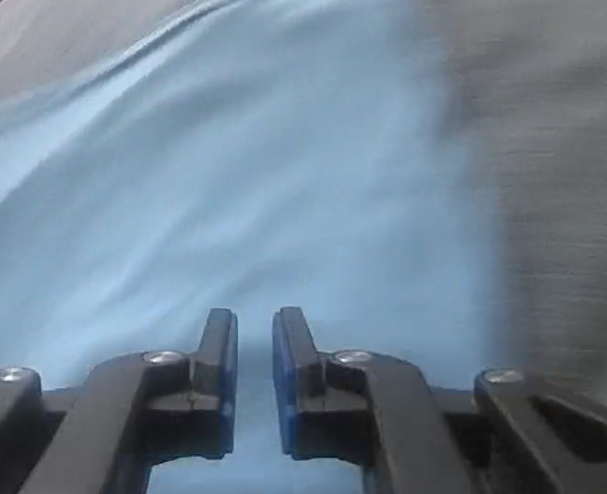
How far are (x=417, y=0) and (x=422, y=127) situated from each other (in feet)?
0.241

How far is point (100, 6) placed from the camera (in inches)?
17.83

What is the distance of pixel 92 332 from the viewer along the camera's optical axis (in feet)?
0.817

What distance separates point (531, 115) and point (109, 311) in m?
0.165

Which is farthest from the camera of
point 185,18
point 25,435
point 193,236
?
point 185,18

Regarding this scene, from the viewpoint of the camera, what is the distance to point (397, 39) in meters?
0.257

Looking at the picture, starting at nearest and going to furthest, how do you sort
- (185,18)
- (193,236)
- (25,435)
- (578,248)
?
(25,435) < (578,248) < (193,236) < (185,18)

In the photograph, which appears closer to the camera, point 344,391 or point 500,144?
point 344,391

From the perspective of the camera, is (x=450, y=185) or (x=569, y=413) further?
(x=450, y=185)

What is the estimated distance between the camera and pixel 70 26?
18.03 inches

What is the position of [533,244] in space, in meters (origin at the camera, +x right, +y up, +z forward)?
(0.063, 0.000, 0.183)

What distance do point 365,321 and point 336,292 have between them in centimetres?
1.6

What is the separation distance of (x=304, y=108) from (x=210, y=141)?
0.142 feet

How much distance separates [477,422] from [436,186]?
13.2cm

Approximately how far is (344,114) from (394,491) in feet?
0.638

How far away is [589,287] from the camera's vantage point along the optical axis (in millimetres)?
169

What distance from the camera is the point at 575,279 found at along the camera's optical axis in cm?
17.3

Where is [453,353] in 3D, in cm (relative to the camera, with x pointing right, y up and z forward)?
(3.9, -2.8, 17.4)

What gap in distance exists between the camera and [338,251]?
0.213m

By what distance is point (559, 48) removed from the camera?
0.218 m

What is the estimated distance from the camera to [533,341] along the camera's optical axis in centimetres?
16.6

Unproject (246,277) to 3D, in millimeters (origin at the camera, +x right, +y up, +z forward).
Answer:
(-19, -10, 227)

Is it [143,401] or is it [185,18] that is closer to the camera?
[143,401]
